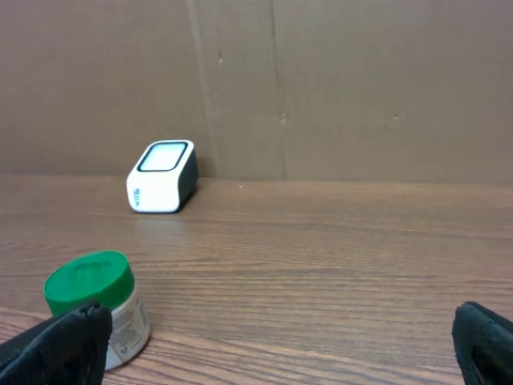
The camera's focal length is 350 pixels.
Is the gripper going to be short of the green-lidded jar at <95, 277> even after moving 100 mm in the direction it points? Return a boolean.
=> true
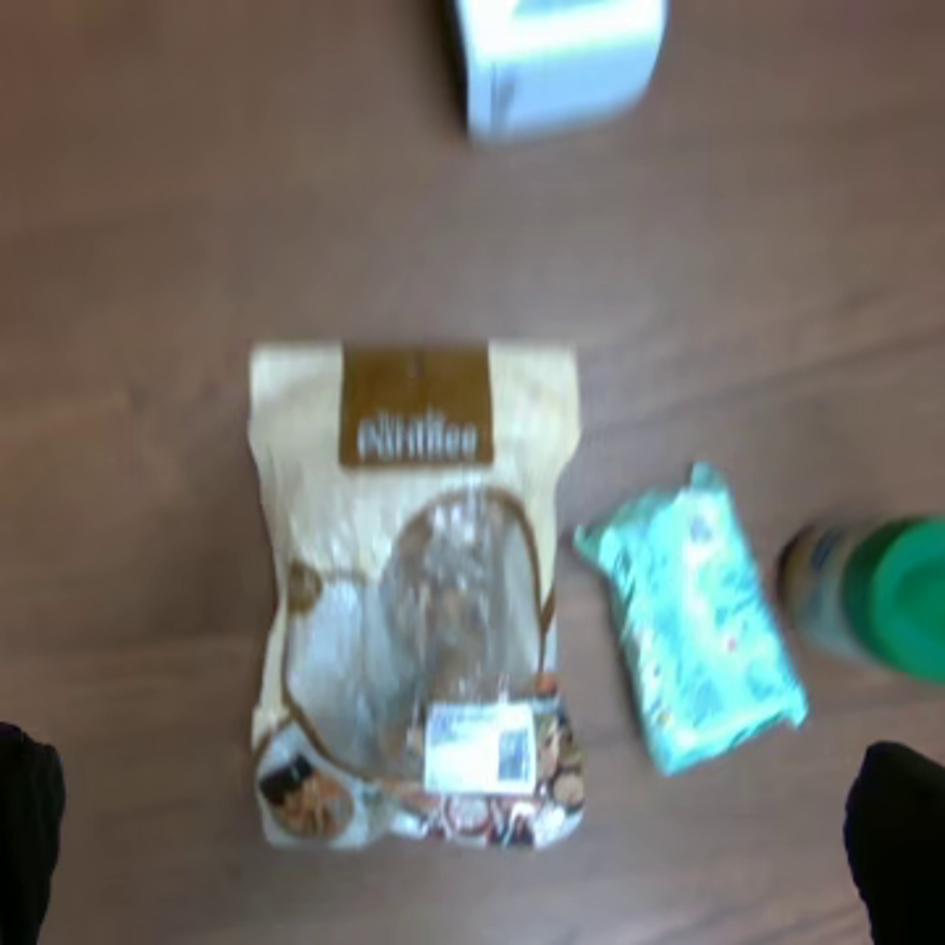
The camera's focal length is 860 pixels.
Is the gripper going to be short of the teal packet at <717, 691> even after moving 100 mm in the direction it points? Return a boolean.
=> true
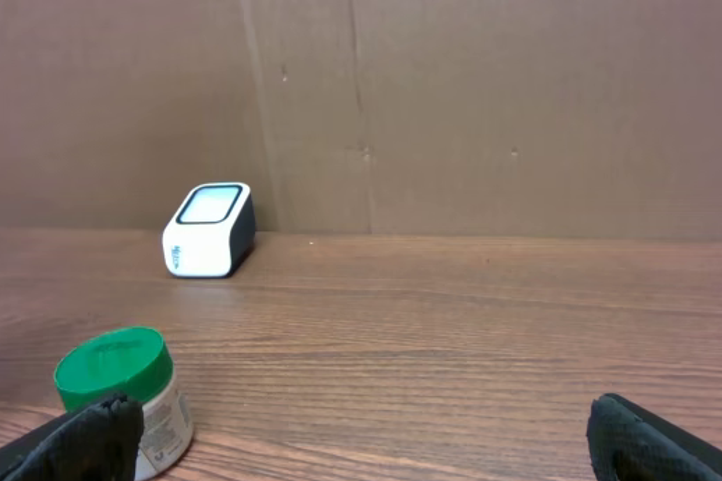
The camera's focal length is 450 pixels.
Is the gripper going to be short of the green-lidded jar at <119, 363> even after moving 80 mm in the direction it points? Return a boolean.
=> true
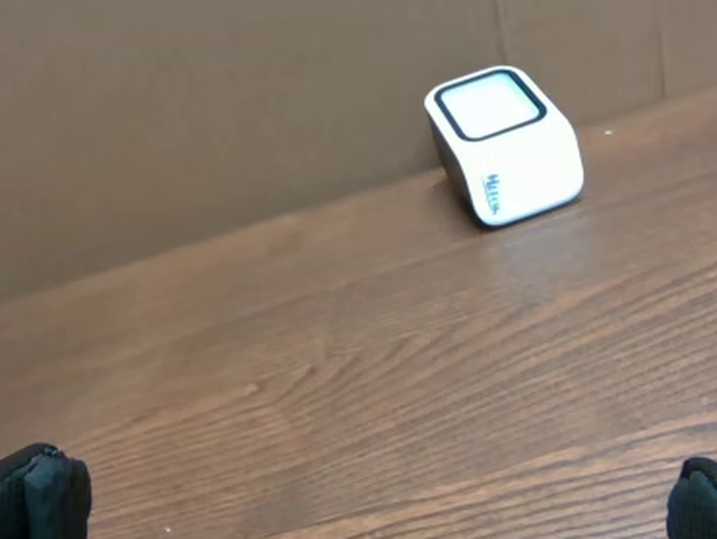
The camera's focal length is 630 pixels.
Is the gripper going to be short of the white barcode scanner even after moving 250 mm in the direction it points? Return a boolean.
=> true
